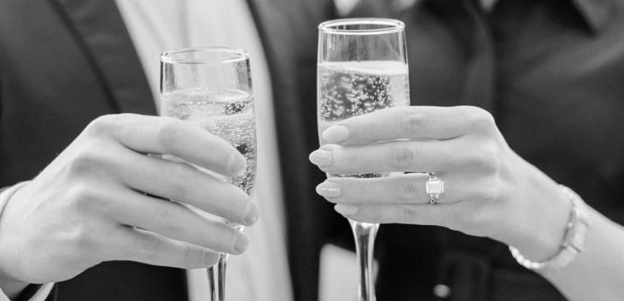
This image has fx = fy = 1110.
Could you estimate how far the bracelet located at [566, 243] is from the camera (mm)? 646 millimetres
